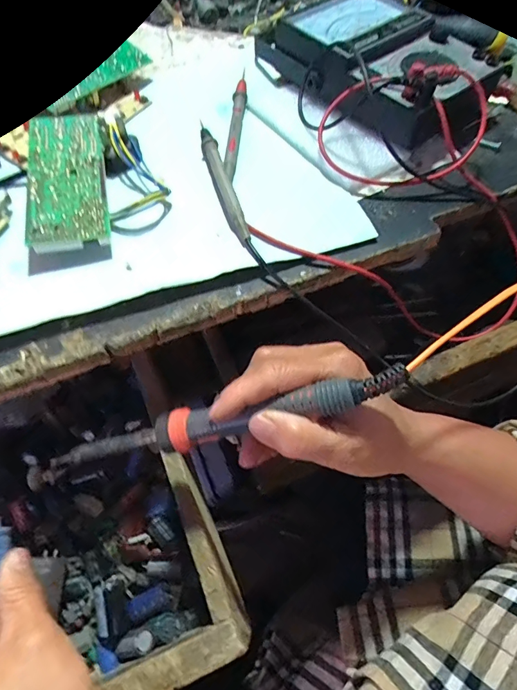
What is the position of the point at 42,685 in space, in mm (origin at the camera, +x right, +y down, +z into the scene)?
(-106, 166, 212)

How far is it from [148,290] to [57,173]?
123 millimetres

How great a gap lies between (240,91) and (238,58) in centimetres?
6.2

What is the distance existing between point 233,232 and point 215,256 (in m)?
0.023

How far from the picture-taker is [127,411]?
388 mm

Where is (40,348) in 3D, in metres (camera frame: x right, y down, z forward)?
(-0.136, 0.002, 0.266)

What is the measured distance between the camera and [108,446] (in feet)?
0.929

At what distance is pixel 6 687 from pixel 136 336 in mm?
185

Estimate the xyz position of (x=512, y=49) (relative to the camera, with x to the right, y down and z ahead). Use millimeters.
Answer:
(214, -250, 361)

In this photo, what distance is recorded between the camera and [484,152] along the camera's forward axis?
1.139 feet

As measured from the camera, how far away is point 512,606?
0.836 ft

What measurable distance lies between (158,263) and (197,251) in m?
0.027

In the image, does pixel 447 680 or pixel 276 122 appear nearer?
pixel 447 680

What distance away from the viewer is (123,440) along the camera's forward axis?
28.2cm

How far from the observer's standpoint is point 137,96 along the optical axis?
378mm

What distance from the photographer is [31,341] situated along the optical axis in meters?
0.268

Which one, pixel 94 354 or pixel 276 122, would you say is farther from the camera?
pixel 276 122

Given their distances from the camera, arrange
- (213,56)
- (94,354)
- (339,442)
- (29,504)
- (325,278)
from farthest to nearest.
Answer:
1. (213,56)
2. (29,504)
3. (325,278)
4. (94,354)
5. (339,442)

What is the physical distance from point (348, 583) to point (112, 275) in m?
0.604

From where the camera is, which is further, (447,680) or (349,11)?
(349,11)

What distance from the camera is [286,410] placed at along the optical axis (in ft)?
0.794

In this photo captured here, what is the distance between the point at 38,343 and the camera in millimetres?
267

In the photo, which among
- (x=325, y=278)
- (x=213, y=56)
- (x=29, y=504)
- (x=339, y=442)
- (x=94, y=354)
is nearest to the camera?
(x=339, y=442)
